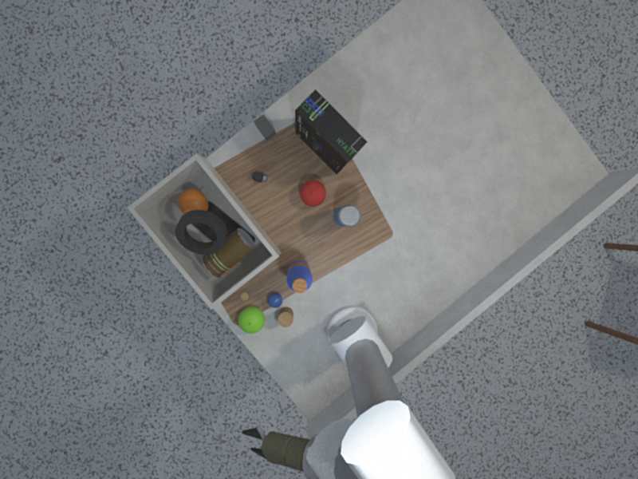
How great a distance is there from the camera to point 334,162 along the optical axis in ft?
2.975

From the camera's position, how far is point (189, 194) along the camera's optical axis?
3.038ft

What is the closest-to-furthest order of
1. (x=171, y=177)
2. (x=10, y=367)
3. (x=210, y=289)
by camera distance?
1. (x=171, y=177)
2. (x=210, y=289)
3. (x=10, y=367)

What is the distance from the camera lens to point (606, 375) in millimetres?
1855

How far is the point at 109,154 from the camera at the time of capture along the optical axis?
1671 mm

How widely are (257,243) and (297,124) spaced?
12.66 inches

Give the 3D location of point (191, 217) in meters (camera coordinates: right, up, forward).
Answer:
(-0.283, 0.049, 0.852)

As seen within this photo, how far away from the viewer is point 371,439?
467 mm

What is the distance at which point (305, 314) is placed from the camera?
1029 mm

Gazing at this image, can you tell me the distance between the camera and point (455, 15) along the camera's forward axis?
3.327ft

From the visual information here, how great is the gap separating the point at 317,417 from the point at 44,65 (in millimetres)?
1793

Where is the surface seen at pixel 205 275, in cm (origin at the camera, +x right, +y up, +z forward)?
(-29.5, -9.2, 99.9)

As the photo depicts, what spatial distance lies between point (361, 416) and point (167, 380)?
1.471 metres

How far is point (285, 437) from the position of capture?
747 mm

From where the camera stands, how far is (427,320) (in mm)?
1050

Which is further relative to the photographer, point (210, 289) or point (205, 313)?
point (205, 313)

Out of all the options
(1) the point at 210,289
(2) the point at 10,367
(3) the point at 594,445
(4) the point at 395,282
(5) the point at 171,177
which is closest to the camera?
(5) the point at 171,177

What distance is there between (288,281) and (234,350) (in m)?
1.012

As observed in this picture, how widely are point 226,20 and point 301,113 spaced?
1.181 m

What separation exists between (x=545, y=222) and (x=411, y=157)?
413mm

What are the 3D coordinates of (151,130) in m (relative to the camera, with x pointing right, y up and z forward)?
(-0.728, 0.474, 1.677)

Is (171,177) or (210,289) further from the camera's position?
(210,289)

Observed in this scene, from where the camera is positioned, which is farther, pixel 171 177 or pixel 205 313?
pixel 205 313
